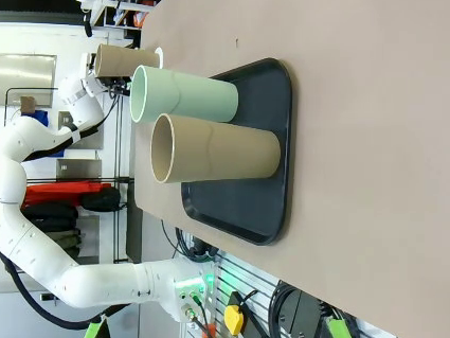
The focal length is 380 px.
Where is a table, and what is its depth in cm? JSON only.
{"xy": [416, 118], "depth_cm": 31.2}
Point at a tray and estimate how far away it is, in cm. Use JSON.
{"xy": [236, 205], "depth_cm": 61.0}
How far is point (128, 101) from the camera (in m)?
4.231
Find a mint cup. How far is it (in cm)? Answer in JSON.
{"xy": [184, 98], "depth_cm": 54.1}
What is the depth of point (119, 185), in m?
4.376
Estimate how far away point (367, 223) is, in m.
0.377
